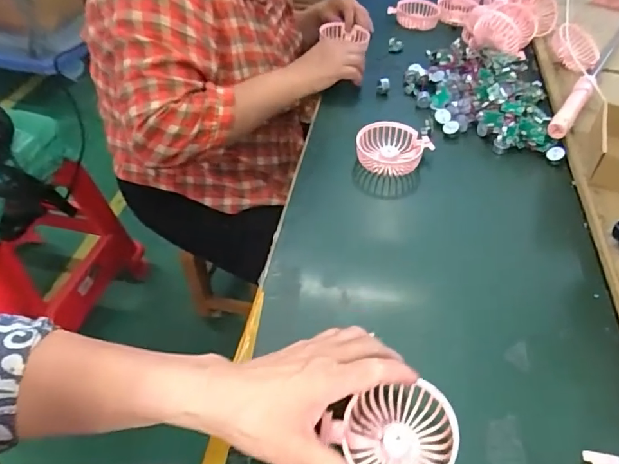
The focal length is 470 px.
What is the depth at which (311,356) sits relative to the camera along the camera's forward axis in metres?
0.375

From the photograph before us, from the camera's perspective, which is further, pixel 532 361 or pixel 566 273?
pixel 566 273

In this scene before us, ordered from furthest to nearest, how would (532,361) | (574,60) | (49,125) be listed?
(49,125), (574,60), (532,361)

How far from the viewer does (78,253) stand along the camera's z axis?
142.3 cm

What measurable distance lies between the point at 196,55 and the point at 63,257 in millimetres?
963

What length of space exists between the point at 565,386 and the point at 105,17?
28.62 inches

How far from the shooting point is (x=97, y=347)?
0.402 meters

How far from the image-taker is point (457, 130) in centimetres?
66.1

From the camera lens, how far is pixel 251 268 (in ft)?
2.866

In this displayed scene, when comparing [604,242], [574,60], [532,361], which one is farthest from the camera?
[574,60]

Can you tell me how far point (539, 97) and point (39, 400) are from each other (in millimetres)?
733

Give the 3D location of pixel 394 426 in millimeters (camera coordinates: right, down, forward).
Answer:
(72, 157, 393)

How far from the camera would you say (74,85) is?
1.766m

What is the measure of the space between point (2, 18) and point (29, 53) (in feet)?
0.471

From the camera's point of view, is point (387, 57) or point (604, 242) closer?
point (604, 242)

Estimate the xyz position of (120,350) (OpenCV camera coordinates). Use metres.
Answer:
(-0.138, 0.088, 0.398)

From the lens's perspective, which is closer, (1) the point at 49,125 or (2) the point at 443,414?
(2) the point at 443,414

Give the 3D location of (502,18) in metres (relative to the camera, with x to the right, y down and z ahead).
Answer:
(0.317, -0.350, 0.711)

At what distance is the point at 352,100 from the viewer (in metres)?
0.738

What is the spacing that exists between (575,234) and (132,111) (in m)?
0.594

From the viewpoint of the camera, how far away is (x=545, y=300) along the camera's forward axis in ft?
1.584

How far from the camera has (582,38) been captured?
72.1 cm

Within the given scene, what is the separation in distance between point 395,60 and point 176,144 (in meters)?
0.406
